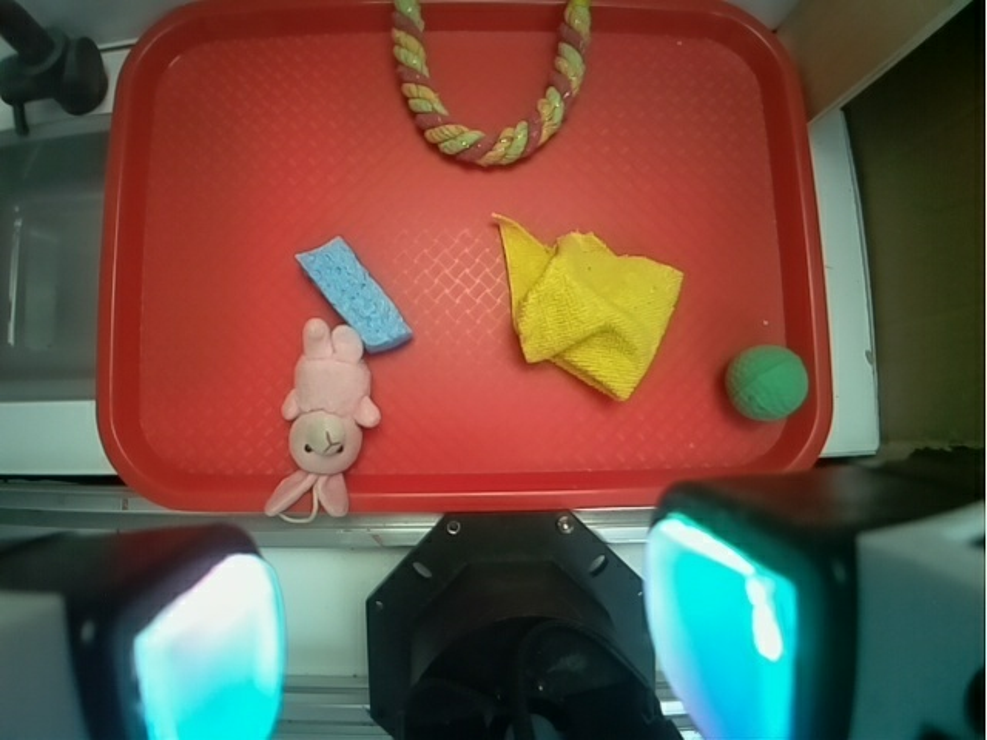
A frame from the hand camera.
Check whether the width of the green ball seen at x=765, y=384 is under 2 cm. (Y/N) N
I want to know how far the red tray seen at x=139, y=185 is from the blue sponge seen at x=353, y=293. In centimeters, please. 14.9 cm
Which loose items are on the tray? Rope, sponge, cloth, ball and stuffed toy
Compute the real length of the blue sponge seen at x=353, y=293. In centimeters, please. 6.7 cm
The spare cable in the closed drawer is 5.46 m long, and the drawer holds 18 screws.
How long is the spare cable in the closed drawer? 5.46 m
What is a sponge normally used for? Wiping and cleaning surfaces
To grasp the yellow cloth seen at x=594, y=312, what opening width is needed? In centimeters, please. 8.9 cm
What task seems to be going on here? A robot seems to be getting ready to pick up or sort items on a tray.
